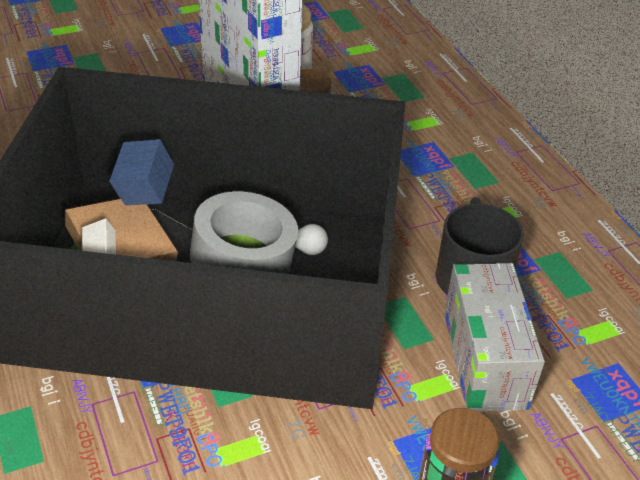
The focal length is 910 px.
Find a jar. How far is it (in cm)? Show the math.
Position in the image: (460, 447)
Endpoints: (425, 444), (498, 444)
Size in the image = 498 - 425 = 73 px
True size ≈ 6.1 cm
Distance = focal length × true size / size in the image = 910 × 6.1 / 73 = 76.0 cm
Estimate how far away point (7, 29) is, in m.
1.423
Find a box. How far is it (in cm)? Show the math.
Position in the image: (492, 338)
Endpoints: (477, 264), (510, 409)
Size in the image = √((510 - 477)² + (409 - 264)²) = 149 px
True size ≈ 15.4 cm
Distance = focal length × true size / size in the image = 910 × 15.4 / 149 = 94.1 cm
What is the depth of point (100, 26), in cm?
144.0
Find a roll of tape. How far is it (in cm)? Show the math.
Position in the image: (245, 222)
Endpoints: (194, 224), (296, 236)
Size in the image = √((296 - 194)² + (236 - 224)²) = 103 px
True size ≈ 10.7 cm
Distance = focal length × true size / size in the image = 910 × 10.7 / 103 = 94.5 cm
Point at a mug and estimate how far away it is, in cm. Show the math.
Position in the image: (477, 237)
Endpoints: (439, 254), (519, 223)
Size in the image = √((519 - 439)² + (254 - 223)²) = 86 px
True size ≈ 9.7 cm
Distance = focal length × true size / size in the image = 910 × 9.7 / 86 = 102.6 cm
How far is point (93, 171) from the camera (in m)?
1.133
